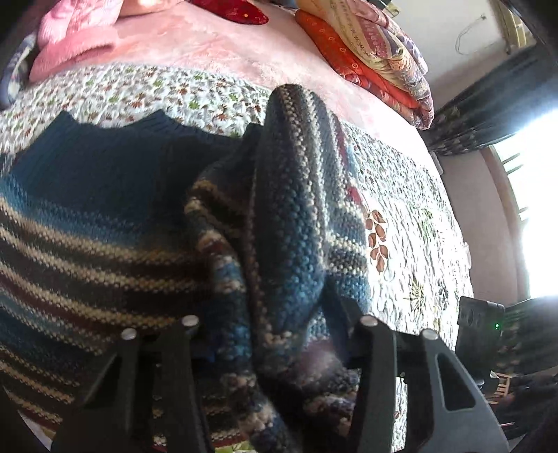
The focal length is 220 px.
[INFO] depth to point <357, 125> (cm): 38
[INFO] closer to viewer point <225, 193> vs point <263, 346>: point <263, 346>
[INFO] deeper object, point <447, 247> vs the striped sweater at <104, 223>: point <447, 247>
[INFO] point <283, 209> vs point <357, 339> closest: point <357, 339>
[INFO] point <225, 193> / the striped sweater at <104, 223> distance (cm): 9
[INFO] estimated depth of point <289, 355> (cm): 9
